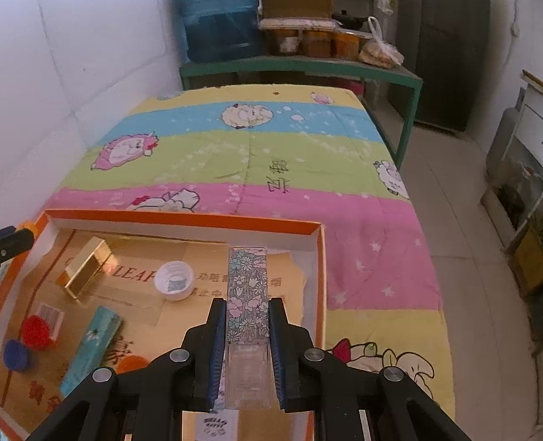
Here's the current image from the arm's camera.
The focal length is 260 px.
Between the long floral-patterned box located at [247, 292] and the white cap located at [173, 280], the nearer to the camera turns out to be the long floral-patterned box.
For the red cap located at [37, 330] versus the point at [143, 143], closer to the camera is the red cap located at [37, 330].
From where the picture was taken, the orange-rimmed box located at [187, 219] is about 20.1 centimeters away.
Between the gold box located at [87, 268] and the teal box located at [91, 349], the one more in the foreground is the teal box.
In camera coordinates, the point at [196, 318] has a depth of 16.7 centimeters.
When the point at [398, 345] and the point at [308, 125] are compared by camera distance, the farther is the point at [308, 125].
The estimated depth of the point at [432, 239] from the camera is 89.3 centimeters.
